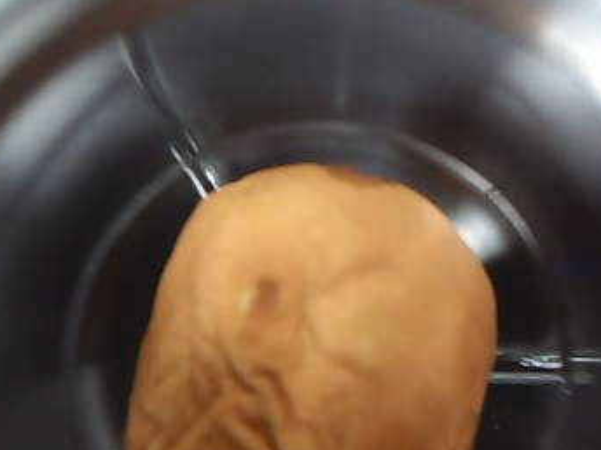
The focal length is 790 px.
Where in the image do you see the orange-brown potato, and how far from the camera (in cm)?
(304, 429), 8.3 cm

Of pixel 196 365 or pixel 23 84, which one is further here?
pixel 23 84

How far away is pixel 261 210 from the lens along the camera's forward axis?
0.304 feet

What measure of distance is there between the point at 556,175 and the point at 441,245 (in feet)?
0.29

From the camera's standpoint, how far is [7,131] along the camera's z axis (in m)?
0.14

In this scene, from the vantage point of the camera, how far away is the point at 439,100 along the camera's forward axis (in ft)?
0.57

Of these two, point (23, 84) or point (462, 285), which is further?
point (23, 84)

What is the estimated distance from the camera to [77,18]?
146mm

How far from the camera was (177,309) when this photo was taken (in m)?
0.09

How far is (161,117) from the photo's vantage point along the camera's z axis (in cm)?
16.1

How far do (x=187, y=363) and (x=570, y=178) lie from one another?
0.375ft

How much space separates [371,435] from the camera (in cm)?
8.4

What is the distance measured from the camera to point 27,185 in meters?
0.15

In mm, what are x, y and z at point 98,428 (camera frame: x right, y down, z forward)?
(-43, 44, 166)

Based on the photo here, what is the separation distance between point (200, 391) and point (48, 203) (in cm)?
8.1

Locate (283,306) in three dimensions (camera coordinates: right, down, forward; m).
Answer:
(-0.002, 0.009, 0.088)
